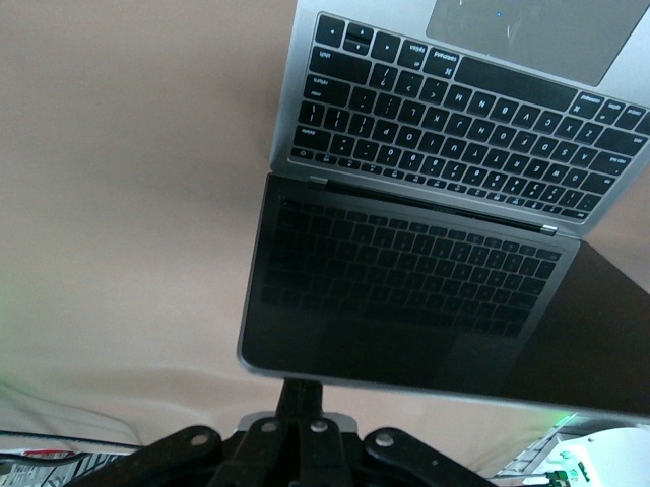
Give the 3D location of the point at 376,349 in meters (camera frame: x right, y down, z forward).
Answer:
(0.021, 0.044, 0.172)

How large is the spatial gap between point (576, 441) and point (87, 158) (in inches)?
29.81

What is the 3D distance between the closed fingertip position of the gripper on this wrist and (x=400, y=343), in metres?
0.05

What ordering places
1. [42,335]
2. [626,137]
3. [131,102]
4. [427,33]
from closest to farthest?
[427,33], [131,102], [626,137], [42,335]

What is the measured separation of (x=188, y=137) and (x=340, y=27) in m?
0.14

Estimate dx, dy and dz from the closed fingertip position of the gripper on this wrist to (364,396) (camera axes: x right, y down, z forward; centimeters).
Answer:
(5.9, 13.8, 36.5)

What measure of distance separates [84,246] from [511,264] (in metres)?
0.36

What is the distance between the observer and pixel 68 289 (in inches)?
15.22

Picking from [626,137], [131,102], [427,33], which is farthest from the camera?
[626,137]

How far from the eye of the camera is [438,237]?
293mm

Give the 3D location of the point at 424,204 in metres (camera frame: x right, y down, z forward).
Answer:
(0.082, -0.037, 0.336)

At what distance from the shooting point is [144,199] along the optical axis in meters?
0.33

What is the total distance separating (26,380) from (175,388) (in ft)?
0.57

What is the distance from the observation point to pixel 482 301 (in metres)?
0.23

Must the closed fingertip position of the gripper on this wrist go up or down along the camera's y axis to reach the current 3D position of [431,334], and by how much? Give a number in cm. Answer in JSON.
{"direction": "up", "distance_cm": 2.0}

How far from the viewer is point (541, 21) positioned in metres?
0.25

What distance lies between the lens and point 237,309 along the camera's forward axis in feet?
1.36

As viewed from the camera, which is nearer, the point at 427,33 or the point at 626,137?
the point at 427,33

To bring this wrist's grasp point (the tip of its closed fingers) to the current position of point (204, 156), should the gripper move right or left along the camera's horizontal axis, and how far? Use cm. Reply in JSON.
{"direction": "left", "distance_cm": 8.6}

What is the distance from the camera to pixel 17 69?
10.36 inches

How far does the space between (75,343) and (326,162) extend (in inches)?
13.96

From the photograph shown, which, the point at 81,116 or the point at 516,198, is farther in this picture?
the point at 516,198

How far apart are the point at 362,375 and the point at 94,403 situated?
50.0 centimetres

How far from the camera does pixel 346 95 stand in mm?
277

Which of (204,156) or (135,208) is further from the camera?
(135,208)

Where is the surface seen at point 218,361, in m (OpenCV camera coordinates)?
(-0.130, 0.135, 0.466)

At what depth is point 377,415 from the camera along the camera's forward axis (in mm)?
563
